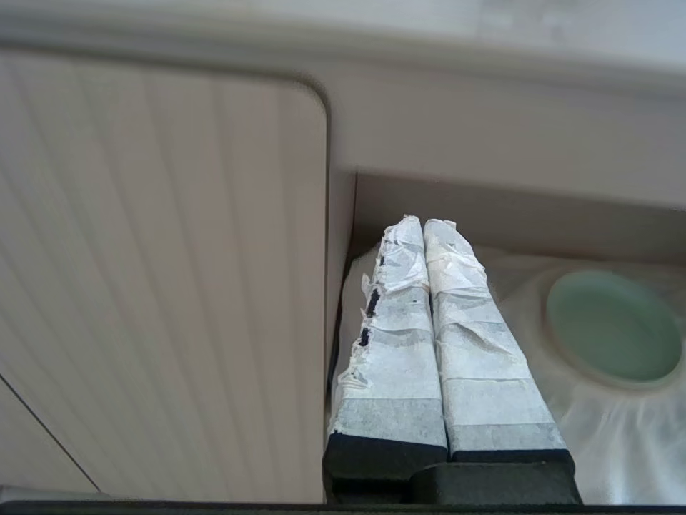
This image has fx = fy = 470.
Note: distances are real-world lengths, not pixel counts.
Pixel [316, 184] is how far from pixel [495, 215]? Roughly is fine. Don't use digits.
Answer: fifty-two centimetres
What's the distance to pixel [495, 215] from the camera position? Roughly is fine. Don't use digits.
Answer: seventy-nine centimetres
What depth would a depth sensor at the camera report for pixel [590, 316]? Roughly is fine. Don't use digits.
Answer: sixty-eight centimetres
Is pixel [196, 207] nearer to the point the photo was taken from than pixel [674, 339]? Answer yes or no.
Answer: yes
For this image, determine the depth of pixel [616, 325]. Roughly is fine. Don't use digits.
Answer: sixty-seven centimetres
Pixel [661, 36] is how far from the camera? Roughly is fine. Don't use digits.
Answer: thirty-two centimetres
